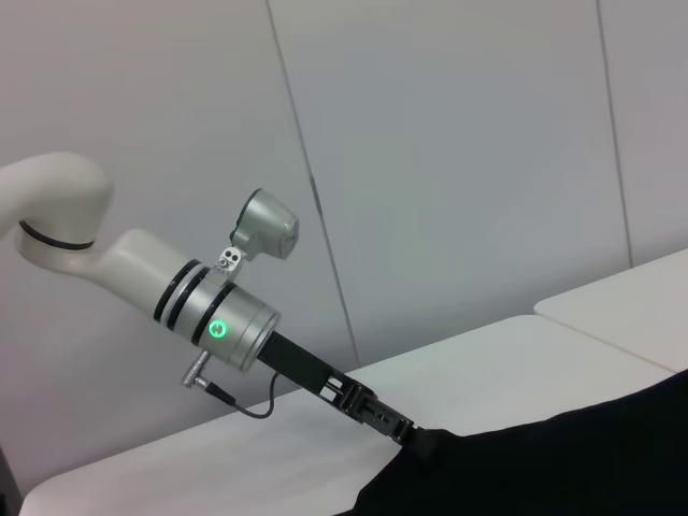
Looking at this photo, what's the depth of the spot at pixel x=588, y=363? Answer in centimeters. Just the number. 65.1
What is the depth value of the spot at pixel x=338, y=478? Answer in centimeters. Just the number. 56.3
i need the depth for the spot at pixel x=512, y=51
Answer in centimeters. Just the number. 79.1
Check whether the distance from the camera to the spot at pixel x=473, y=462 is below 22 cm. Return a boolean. False
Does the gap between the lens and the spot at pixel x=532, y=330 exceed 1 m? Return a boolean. False
